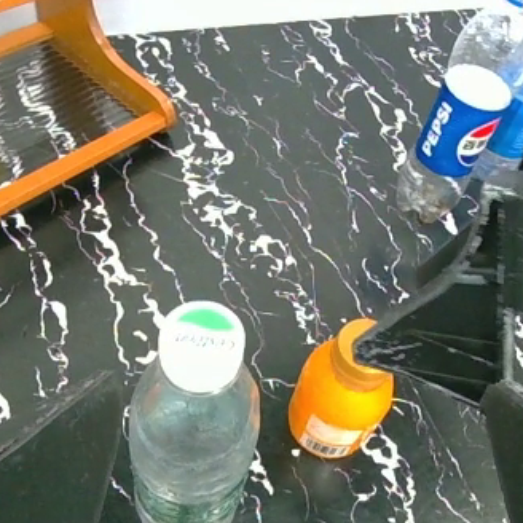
Q: If a scanner read the photo column by column starting from the left, which would it reach first: the cap at (203, 338) or the orange bottle at (340, 399)?
A: the cap
Q: I want to add a text label beside the cap at (203, 338) on its side away from the gripper. Should it go to the right or left of the cap at (203, 338)?
A: left
Q: Would a stick that only spans the distance from the camera to the orange bottle at (340, 399) be long enough to touch the cap at (203, 338) from the camera?
A: yes
Q: If this photo were rotated 180 degrees, would the orange bottle at (340, 399) end up left of centre?
A: yes
